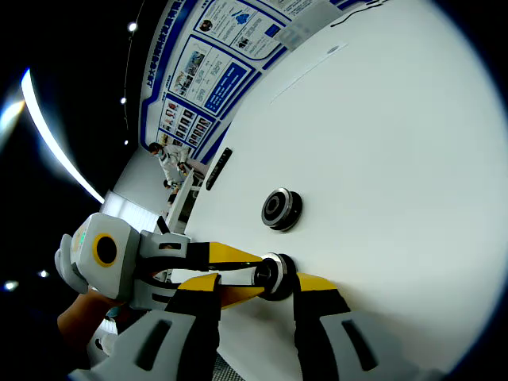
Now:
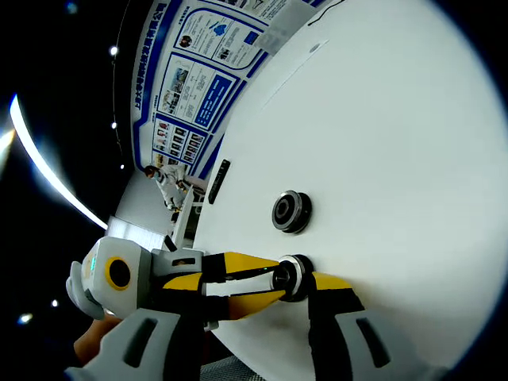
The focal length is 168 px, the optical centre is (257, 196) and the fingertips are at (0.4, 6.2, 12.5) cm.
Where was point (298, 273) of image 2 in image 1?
[280, 272]
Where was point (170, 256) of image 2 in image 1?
[157, 239]
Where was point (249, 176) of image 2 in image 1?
[248, 168]
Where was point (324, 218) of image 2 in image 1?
[313, 219]
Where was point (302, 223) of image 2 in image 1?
[291, 222]
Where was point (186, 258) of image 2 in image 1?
[173, 242]
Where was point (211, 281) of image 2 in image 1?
[194, 268]
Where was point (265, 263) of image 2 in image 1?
[248, 258]
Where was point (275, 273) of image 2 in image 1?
[257, 269]
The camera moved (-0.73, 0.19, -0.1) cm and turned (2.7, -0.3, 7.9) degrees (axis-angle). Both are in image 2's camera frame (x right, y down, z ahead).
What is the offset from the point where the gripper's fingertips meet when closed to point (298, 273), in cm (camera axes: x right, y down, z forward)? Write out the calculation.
In image 1: (280, 272)
Lens distortion: small
Without the rotation = (280, 272) rotated by (-2.7, 0.3, -7.9) degrees = (292, 278)
Disparity in x = 292 - 298 = -6 px, too small to triangulate
Depth by eye ≈ 12.1 cm
Right of the camera ≈ 3.3 cm
Down from the camera ≈ 6.1 cm
Offset = (right, down, depth) - fingertips = (3.3, 6.1, 12.1) - (0.4, 6.2, 12.5) = (2.9, -0.1, -0.4) cm
Between the fingers? maybe
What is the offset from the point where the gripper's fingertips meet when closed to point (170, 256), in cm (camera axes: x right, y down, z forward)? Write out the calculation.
In image 1: (157, 239)
Lens distortion: too large to triangulate
Depth by eye ≈ 14.3 cm
Right of the camera ≈ -8.6 cm
Down from the camera ≈ 6.0 cm
Offset = (right, down, depth) - fingertips = (-8.6, 6.0, 14.3) - (0.4, 6.2, 12.5) = (-9.0, -0.2, 1.8) cm
Between the fingers? no
